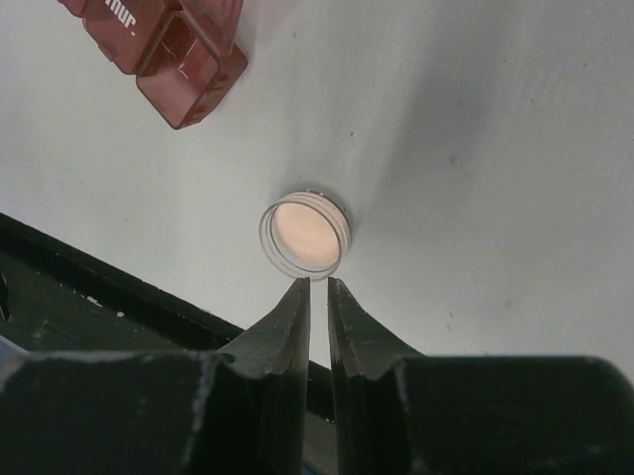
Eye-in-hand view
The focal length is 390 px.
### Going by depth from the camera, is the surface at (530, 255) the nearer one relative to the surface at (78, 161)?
yes

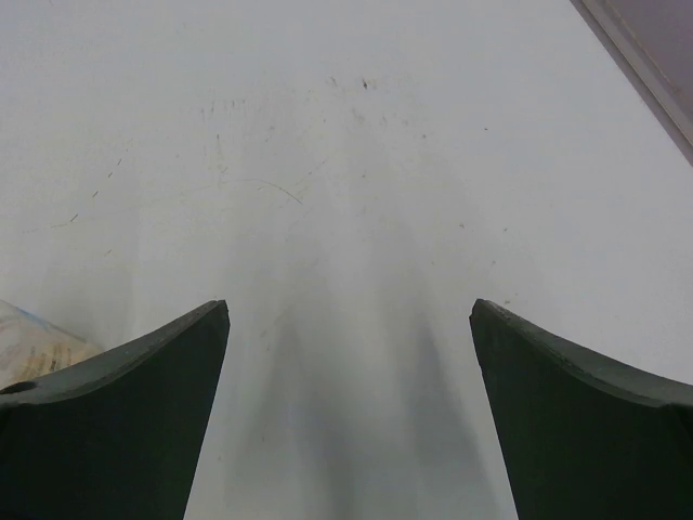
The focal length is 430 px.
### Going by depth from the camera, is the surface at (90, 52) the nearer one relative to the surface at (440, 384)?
no

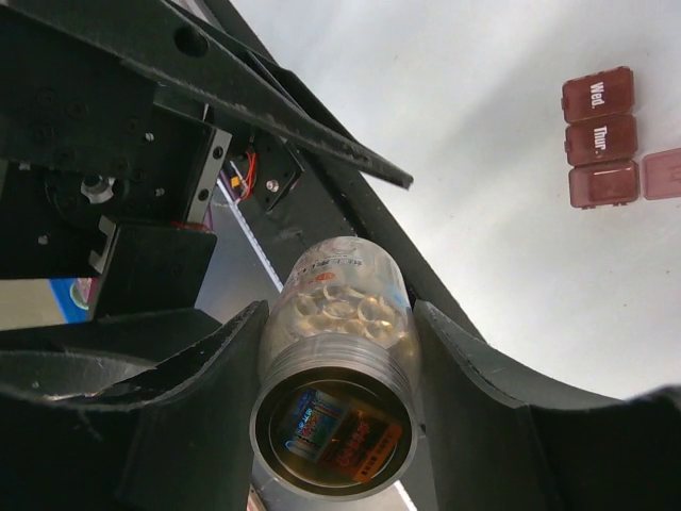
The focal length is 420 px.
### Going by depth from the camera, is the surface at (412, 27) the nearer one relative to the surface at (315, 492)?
no

